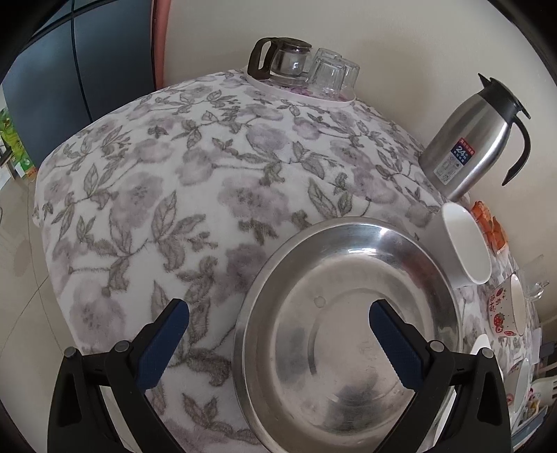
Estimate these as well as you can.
**Which of the two, the tablecloth at (173,174) or pixel (172,385), is further from the camera?
A) the tablecloth at (173,174)
B) pixel (172,385)**
A

**If I'm looking through this camera, how far away is pixel (296,327)?
A) 315 millimeters
B) 88 millimeters
C) 598 millimeters
D) 166 millimeters**
D

**Which sits closer to the camera, pixel (287,403) or pixel (334,195), in this frame?
A) pixel (334,195)
B) pixel (287,403)**
B

**Please tell me the depth of pixel (173,331) as seen from the camera.
A) 326 millimeters
B) 43 millimeters
C) 85 millimeters
D) 166 millimeters**
C

**In this picture, how far from the camera is pixel (171,268)?
A) 168 millimeters
B) 715 millimeters
C) 346 millimeters
D) 1476 millimeters**
A

**What's the distance to pixel (302,368) from the camera position?
A) 82 millimeters
B) 151 millimeters**
B

